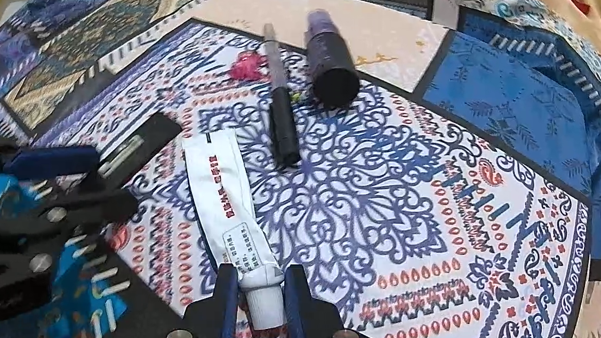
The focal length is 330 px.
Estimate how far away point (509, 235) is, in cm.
11.7
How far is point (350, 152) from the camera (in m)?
0.152
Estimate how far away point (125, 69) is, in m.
0.219
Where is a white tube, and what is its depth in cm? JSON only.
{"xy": [219, 185], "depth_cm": 14.8}
